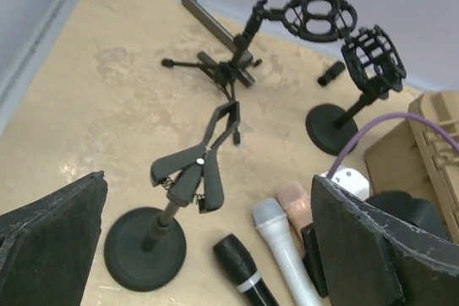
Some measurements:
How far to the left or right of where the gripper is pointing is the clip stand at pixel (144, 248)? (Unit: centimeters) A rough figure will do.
Left 10 cm.
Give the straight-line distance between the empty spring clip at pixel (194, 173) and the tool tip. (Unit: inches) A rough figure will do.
3 in.
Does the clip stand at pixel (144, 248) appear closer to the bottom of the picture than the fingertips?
Yes.
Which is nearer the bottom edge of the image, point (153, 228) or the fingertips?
Point (153, 228).
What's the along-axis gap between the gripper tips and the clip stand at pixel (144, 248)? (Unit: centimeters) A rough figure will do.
11 cm.
